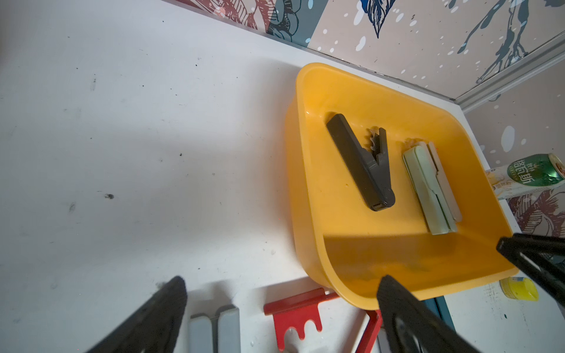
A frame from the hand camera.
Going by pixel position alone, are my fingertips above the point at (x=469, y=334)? Yes.
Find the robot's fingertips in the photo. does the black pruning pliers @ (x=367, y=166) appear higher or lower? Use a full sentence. The black pruning pliers @ (x=367, y=166) is higher in the photo.
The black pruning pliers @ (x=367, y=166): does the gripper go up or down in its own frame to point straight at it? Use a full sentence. To aim directly at the black pruning pliers @ (x=367, y=166), the end effector must shift, in its own frame, down.
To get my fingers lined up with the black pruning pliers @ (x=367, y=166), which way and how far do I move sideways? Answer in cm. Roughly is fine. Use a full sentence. The lateral shift required before the jaws line up with the black pruning pliers @ (x=367, y=166) is 12 centimeters right.
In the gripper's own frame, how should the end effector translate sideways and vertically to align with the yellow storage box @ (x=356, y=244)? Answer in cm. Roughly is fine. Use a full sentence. To line the gripper up with the yellow storage box @ (x=356, y=244) in its own frame, it should move 10 centimeters right and 10 centimeters down.
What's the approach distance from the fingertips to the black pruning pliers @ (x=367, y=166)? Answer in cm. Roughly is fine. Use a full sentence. The axial distance from the jaws to the black pruning pliers @ (x=367, y=166) is 19 centimeters.
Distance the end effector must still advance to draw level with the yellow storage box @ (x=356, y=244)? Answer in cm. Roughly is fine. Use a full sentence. The along-axis distance from the fingertips to the yellow storage box @ (x=356, y=244) works out to 12 centimeters.
